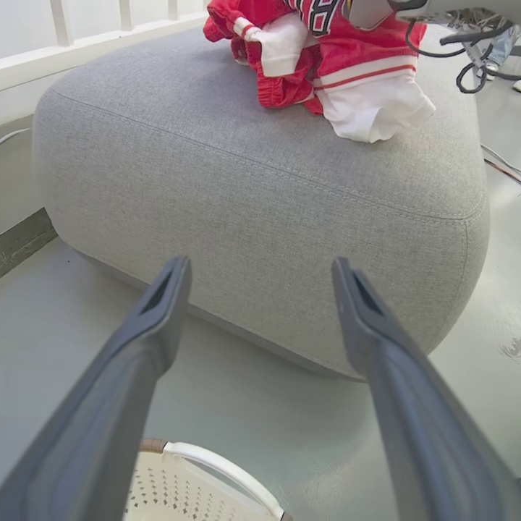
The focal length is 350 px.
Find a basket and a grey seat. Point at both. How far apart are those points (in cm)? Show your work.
Basket: at (180, 493), depth ≈ 33.9 cm
Grey seat: at (183, 172), depth ≈ 34.6 cm
Offset across the image ≈ 31.4 cm
Depth offset = 34.6 - 33.9 = 0.7 cm
Straight-line distance = √(offset across the image² + depth offset²) = √(31.4² + 0.7²) = 31.4 cm
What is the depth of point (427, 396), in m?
0.065
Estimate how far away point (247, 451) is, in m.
0.435
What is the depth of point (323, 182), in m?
0.317
